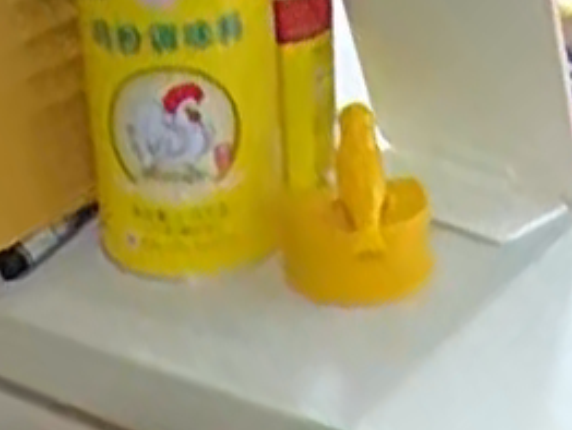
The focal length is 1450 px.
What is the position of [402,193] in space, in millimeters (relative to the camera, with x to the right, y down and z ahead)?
(59, -11, 733)

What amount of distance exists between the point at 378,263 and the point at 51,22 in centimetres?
21.1

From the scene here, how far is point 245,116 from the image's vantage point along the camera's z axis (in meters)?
0.73

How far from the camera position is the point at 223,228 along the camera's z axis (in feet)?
2.48

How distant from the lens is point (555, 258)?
31.21 inches

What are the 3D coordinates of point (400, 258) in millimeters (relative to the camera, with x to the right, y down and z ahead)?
(56, 22, 718)

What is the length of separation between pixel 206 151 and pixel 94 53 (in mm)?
75

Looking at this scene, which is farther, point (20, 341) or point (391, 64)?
point (391, 64)

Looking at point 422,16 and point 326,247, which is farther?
point 422,16

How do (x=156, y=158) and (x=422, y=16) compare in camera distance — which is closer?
(x=156, y=158)

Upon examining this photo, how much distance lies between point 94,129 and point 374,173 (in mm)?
160

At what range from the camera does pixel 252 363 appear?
0.78 metres

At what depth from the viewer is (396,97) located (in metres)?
0.84

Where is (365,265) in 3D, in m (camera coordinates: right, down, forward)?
(0.039, 0.024, 0.706)

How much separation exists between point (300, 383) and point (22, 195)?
0.676ft

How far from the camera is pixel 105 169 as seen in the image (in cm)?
77.5

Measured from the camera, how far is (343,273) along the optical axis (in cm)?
70.8

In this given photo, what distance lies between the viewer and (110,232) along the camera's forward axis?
30.64 inches

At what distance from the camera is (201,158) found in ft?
2.39

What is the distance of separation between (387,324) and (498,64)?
153mm

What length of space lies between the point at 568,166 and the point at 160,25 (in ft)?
0.79
